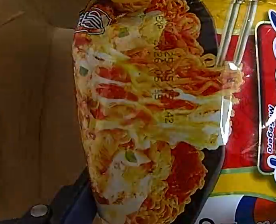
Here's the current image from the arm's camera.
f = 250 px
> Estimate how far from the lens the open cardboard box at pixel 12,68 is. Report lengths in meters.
0.158 meters.
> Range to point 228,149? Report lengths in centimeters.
9.1 centimeters.
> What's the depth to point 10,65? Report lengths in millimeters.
156 millimeters.
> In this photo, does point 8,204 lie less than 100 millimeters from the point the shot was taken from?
No.
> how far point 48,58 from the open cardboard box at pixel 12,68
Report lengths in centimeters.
5.3 centimeters.
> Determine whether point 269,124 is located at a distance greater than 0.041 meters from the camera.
Yes.
